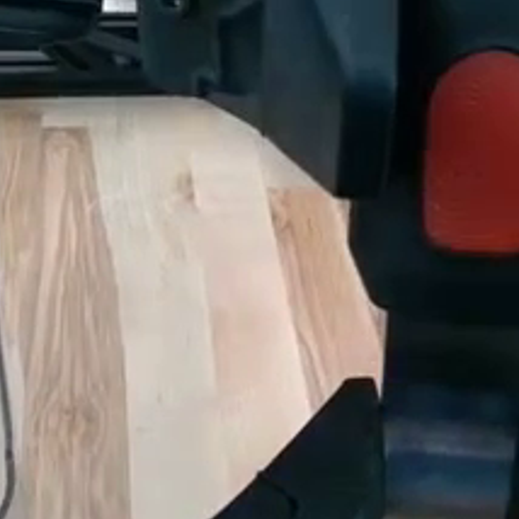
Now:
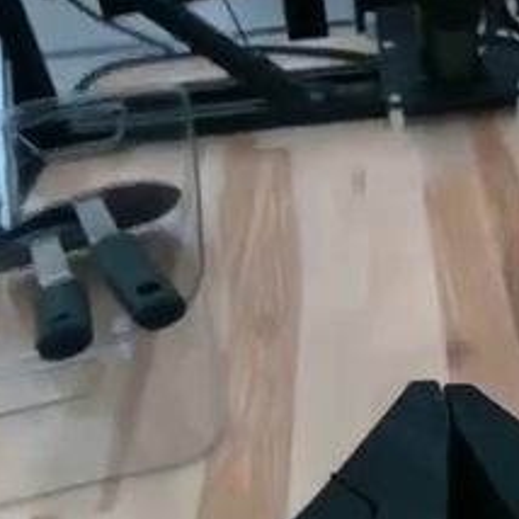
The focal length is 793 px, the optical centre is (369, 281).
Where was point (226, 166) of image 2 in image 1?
[0, 150]
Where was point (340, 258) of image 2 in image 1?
[171, 308]
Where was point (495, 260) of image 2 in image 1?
[366, 318]
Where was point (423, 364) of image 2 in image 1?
hidden
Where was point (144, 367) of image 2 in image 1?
out of view
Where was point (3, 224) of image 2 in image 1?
out of view
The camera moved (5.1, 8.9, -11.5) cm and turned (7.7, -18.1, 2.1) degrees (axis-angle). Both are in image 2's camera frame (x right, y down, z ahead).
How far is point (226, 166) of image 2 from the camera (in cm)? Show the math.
Match in image 1: (0, 150)
Lens distortion: small
Corrected for the turn = (0, 150) rotated by (-7.7, 18.1, -2.1) degrees = (274, 273)
Disparity in y = 273 - 166 = 107 px
Pixels from centre = 273 - 281 = -8 px
Depth = (focal length * move down - pixels from centre * move ahead) / disparity = (793 * 8.9 - (-8) * (-11.5)) / 107 = (7057.7 - 92) / 107 = 6965.7 / 107 = 65.1 cm
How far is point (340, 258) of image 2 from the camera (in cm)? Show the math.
Match in image 1: (171, 308)
Lens distortion: small
Corrected for the turn = (171, 308) rotated by (-7.7, 18.1, -2.1) degrees = (428, 417)
Disparity in y = 417 - 258 = 159 px
Pixels from centre = 417 - 281 = 136 px
Depth = (focal length * move down - pixels from centre * move ahead) / disparity = (793 * 8.9 - 136 * (-11.5)) / 159 = (7057.7 - (-1564)) / 159 = 8621.7 / 159 = 54.2 cm
